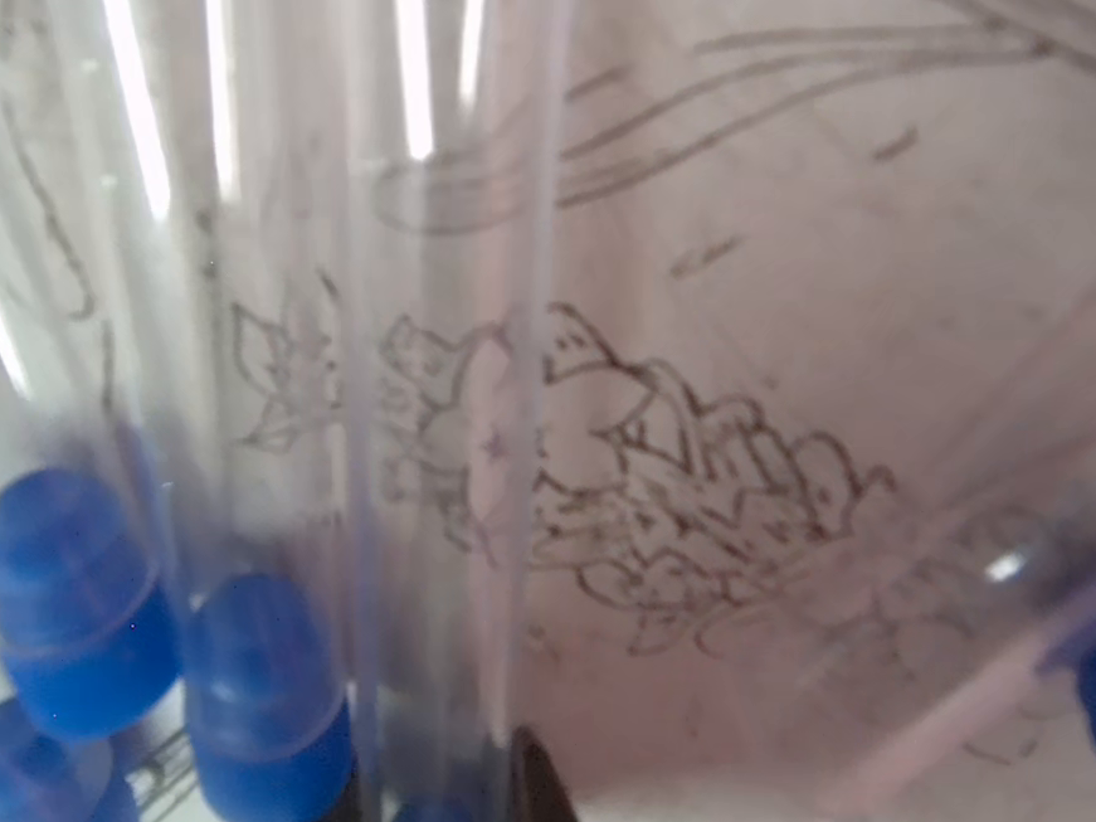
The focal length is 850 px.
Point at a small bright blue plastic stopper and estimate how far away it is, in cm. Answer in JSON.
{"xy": [62, 568], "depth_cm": 7.5}
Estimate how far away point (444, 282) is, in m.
0.066
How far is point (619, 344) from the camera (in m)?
0.067
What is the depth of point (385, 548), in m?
0.079
